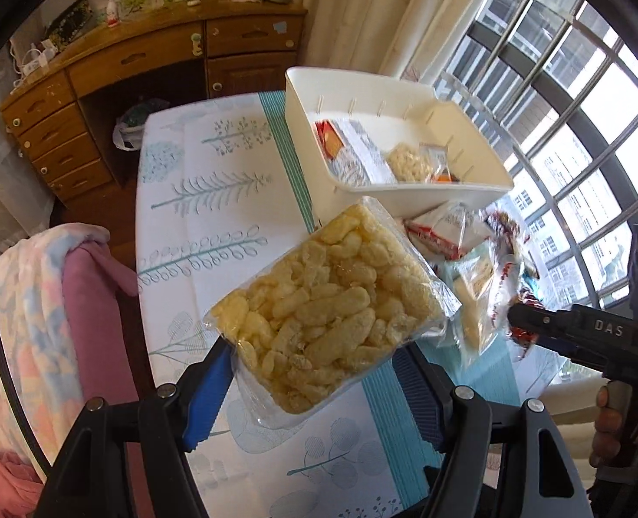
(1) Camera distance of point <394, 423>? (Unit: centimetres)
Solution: 24.0 cm
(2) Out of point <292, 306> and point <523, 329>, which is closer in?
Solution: point <292, 306>
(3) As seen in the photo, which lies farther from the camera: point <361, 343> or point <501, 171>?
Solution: point <501, 171>
